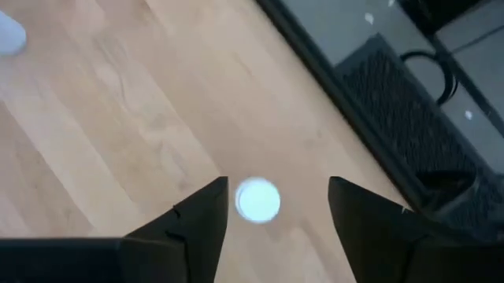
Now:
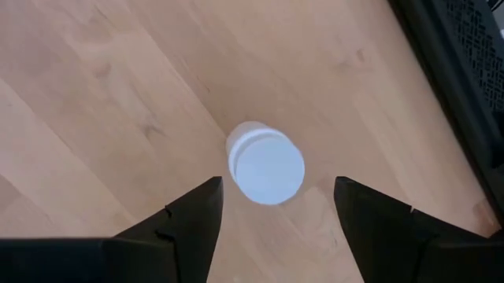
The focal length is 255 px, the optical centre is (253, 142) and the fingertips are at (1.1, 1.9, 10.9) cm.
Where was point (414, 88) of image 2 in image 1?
[359, 156]
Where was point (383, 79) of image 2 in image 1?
[336, 150]
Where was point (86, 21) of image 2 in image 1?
[152, 120]
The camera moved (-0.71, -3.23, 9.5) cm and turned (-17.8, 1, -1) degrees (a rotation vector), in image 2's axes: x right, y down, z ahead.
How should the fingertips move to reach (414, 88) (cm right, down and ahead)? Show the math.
In image 1: (359, 156)
Lens distortion: small
Without the rotation = (359, 156) rotated by (17.8, -1, 1) degrees = (357, 77)
Shift in x = 357 - 414 = -57 px
Pixels from centre = 357 - 253 = 104 px
Depth = (focal length · move right - pixels from centre · move ahead) / shift = (255 · (-0.71) - 104 · 9.5) / (-57) = (-181.05 - 988) / (-57) = -1169.05 / (-57) = 20.5 cm
Right of the camera ≈ 13.1 cm
Down from the camera ≈ -4.4 cm
From the fingertips = (right, down, depth) - fingertips = (13.1, -4.4, 20.5) - (1.1, 1.9, 10.9) = (12.0, -6.3, 9.6) cm
Between the fingers? no
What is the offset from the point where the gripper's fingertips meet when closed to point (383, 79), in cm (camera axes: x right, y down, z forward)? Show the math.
In image 1: (336, 150)
Lens distortion: small
Without the rotation = (336, 150) rotated by (17.8, -1, 1) degrees = (335, 71)
Shift in x = 335 - 383 = -48 px
Pixels from centre = 335 - 253 = 82 px
Depth = (focal length · move right - pixels from centre · move ahead) / shift = (255 · (-0.71) - 82 · 9.5) / (-48) = (-181.05 - 779) / (-48) = -960.05 / (-48) = 20.0 cm
Right of the camera = (x - centre x) · depth / focal length = (383 - 253) · 20.0 / 255 = 10.2 cm
Down from the camera = (y - centre y) · depth / focal length = (79 - 142) · 20.0 / 255 = -4.9 cm
From the fingertips = (right, down, depth) - fingertips = (10.2, -4.9, 20.0) - (1.1, 1.9, 10.9) = (9.1, -6.8, 9.1) cm
Between the fingers? no
